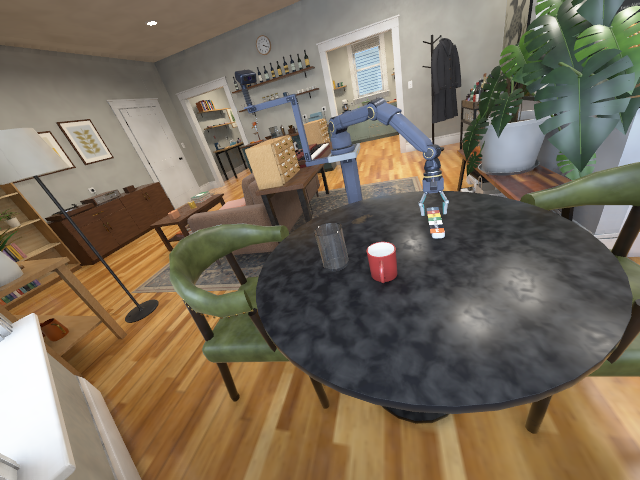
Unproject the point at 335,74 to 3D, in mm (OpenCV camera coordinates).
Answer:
(458, -4886, 7180)

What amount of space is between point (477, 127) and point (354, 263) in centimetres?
170.7

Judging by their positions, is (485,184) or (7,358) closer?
(7,358)

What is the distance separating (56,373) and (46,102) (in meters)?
4.49

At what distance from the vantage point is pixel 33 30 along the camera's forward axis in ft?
10.14

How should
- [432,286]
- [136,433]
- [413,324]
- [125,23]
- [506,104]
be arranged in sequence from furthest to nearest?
[125,23] > [506,104] > [136,433] > [432,286] > [413,324]

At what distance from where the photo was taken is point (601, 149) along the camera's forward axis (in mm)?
1374

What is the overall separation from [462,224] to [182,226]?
10.322 feet

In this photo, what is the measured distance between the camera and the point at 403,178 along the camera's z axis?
3.72 m

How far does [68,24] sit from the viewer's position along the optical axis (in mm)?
3160

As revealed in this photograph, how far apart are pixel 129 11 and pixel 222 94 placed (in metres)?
4.50

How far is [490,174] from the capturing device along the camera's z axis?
6.411 feet

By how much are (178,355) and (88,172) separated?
414.6 centimetres

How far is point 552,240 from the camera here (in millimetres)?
701

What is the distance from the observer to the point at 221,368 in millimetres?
1142

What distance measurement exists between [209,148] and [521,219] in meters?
7.42

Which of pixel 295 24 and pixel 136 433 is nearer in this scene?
pixel 136 433

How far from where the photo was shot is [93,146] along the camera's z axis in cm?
408.6

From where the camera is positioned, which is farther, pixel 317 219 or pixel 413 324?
pixel 317 219

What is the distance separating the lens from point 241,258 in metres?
2.68

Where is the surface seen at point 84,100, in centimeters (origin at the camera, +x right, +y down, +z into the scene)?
(-391.5, -231.9, 404.3)

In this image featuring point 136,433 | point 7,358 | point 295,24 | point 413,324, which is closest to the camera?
point 413,324

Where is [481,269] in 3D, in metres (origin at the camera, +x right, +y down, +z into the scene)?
(0.443, 0.081, 0.668)
